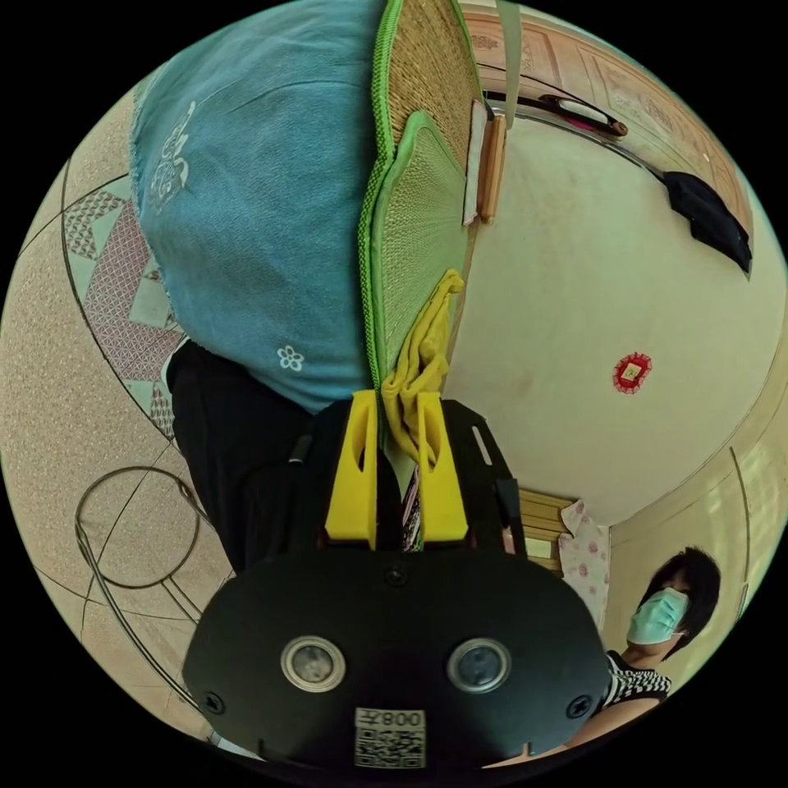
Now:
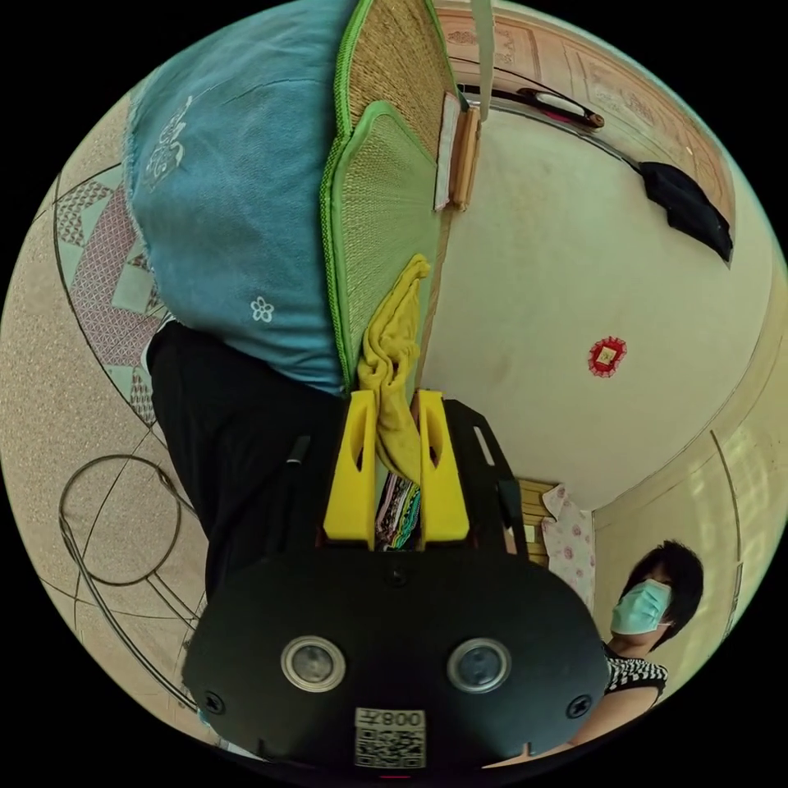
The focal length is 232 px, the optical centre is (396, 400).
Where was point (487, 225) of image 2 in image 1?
[512, 237]
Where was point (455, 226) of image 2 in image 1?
[481, 238]
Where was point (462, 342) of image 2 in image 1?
[486, 356]
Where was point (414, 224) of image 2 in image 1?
[445, 245]
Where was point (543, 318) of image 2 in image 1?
[568, 334]
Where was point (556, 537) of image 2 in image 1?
[573, 553]
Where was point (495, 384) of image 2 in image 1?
[518, 399]
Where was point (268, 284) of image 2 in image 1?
[296, 334]
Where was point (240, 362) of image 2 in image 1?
[266, 400]
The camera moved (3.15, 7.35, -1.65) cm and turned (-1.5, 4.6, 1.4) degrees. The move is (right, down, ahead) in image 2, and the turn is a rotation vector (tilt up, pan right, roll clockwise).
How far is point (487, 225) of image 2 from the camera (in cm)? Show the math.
Same point in image 1: (512, 237)
Lens distortion: too large to triangulate
Estimated depth ≈ 140.1 cm
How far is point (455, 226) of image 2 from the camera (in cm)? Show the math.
Same point in image 1: (481, 238)
Lens distortion: too large to triangulate
Estimated depth ≈ 148.8 cm
